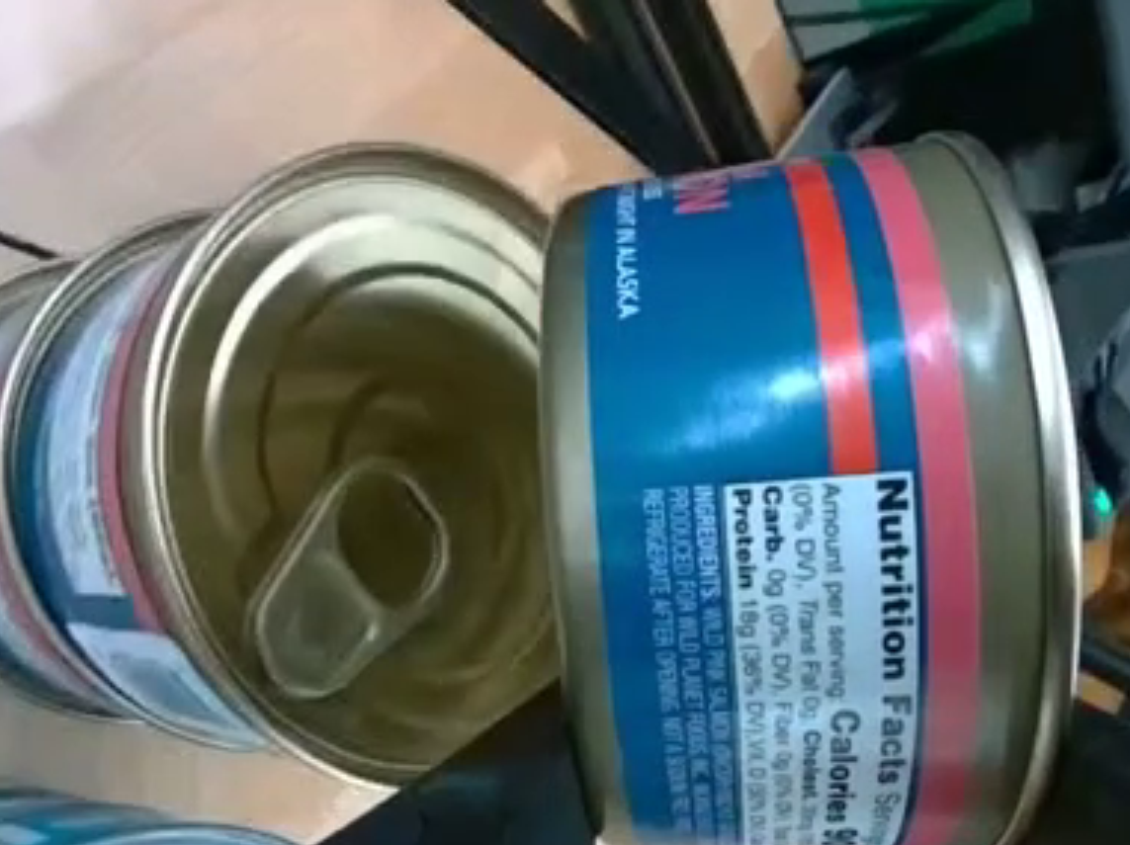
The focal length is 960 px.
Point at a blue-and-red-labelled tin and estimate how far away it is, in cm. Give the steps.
Position in the image: (814, 508)
Edge pixels: (550, 530), (1076, 486)
Size in pixels = √((1076 - 550)² + (530 - 486)²) = 528 px
Physical size ≈ 4.4 cm
Distance from the camera = focal length · physical size / size in pixels = 960 · 4.4 / 528 = 8.0 cm
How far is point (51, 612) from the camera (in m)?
0.127
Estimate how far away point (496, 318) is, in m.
0.133
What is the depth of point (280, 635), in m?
0.113
